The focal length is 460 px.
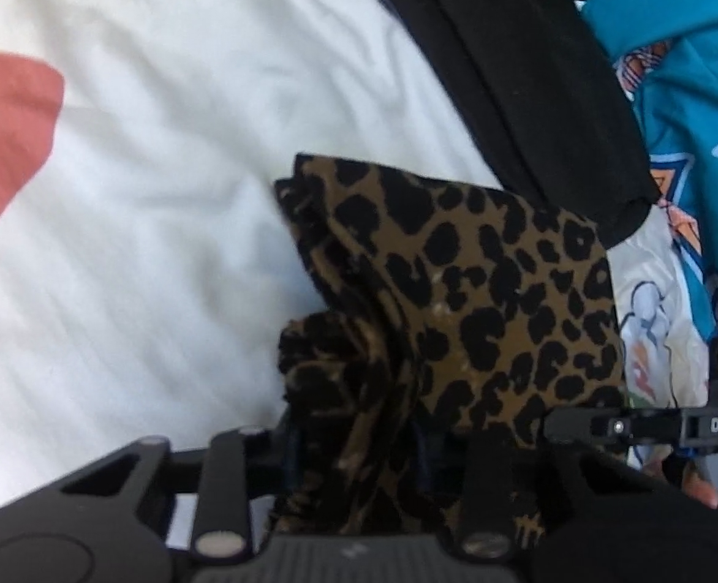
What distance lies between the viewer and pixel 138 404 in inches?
5.17

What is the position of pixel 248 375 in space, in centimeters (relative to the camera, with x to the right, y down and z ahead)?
(-3.9, 2.9, 15.3)

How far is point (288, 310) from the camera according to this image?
16.6 cm

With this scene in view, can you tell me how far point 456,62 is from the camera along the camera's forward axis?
0.785 ft

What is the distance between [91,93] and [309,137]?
96 millimetres

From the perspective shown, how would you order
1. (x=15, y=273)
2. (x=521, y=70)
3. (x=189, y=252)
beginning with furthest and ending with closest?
(x=521, y=70)
(x=189, y=252)
(x=15, y=273)

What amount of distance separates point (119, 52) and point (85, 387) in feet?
0.44

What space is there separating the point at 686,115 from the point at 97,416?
1.738 ft

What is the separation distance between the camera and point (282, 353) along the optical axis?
0.16 meters

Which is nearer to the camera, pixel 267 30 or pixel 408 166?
pixel 267 30

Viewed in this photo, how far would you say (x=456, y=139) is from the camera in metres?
0.24

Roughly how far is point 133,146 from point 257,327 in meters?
0.08

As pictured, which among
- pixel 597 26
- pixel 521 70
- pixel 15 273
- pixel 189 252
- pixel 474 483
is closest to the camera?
pixel 474 483

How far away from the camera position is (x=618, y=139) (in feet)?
1.03

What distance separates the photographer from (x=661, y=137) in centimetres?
39.6

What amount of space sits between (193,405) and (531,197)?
0.21 metres

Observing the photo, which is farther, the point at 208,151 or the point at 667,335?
the point at 667,335

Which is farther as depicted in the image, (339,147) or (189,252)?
(339,147)

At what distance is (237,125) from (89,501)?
0.506 feet

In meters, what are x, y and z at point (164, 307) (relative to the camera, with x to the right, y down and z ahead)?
(-0.066, 0.005, 0.144)

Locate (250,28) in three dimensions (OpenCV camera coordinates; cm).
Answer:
(-4.8, -11.7, 17.3)

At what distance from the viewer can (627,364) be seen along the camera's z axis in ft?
1.02

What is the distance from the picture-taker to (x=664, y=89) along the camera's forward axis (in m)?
0.36
